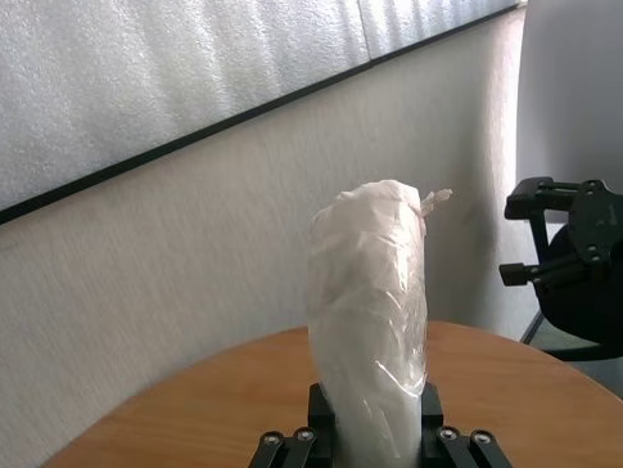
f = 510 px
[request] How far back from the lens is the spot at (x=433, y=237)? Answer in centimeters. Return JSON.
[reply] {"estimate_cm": 108.3}
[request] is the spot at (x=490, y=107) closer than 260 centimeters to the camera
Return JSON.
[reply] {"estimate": true}
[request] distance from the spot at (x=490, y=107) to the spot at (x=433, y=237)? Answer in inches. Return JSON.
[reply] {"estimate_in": 15.9}
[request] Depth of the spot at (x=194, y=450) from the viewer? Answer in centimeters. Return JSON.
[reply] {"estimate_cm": 47.5}
